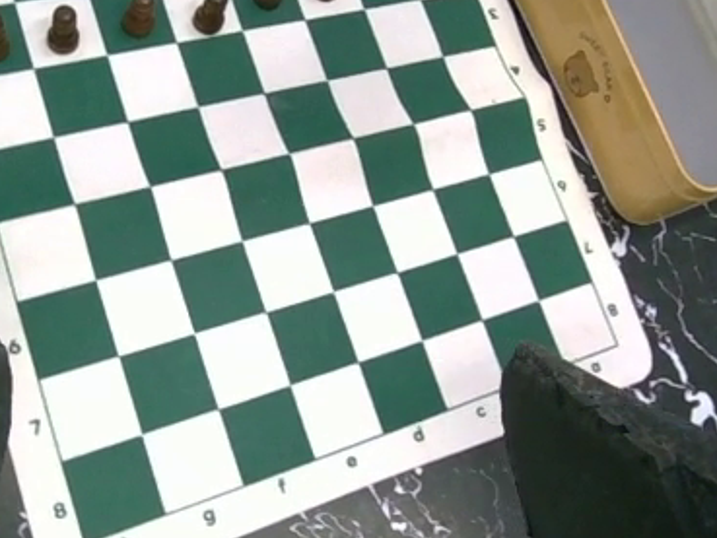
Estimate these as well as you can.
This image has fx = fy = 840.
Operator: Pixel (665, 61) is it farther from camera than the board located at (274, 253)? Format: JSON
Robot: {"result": true}
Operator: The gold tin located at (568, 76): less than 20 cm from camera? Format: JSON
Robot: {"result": false}
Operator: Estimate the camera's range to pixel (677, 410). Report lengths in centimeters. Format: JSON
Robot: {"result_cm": 48.1}
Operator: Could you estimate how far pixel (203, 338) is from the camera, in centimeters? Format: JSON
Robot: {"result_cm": 39.2}
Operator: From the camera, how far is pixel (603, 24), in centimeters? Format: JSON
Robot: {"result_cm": 46.4}
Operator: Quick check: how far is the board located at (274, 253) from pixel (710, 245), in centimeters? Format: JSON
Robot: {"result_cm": 26.9}
